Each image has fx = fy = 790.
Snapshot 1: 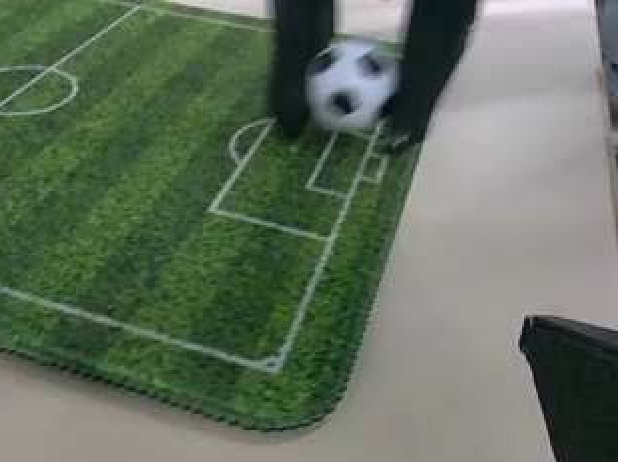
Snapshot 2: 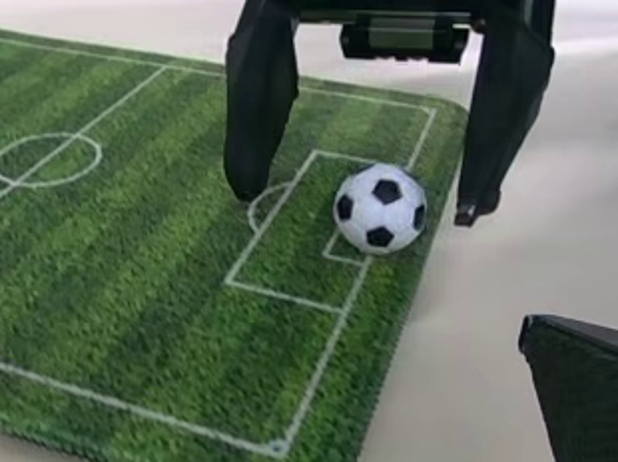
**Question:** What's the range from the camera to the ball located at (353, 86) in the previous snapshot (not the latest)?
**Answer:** about 21.0 cm

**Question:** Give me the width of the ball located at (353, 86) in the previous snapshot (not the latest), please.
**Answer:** about 2.4 cm

